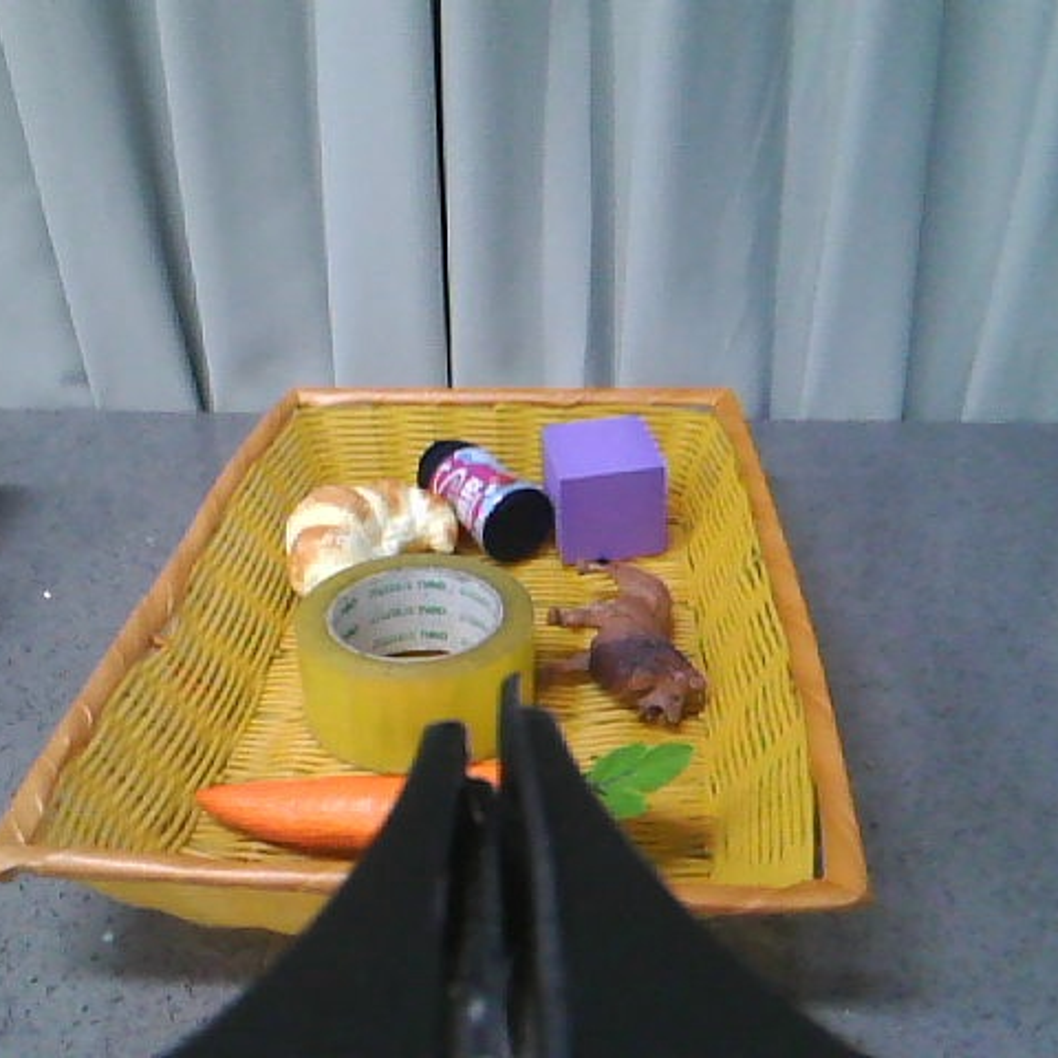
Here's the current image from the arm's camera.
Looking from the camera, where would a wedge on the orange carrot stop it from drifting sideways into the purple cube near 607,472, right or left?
Right.

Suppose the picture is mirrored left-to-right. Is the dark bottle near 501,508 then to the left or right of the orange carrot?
Left.

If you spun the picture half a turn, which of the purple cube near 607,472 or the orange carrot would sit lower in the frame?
The purple cube.

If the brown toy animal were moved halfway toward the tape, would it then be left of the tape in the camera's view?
No.

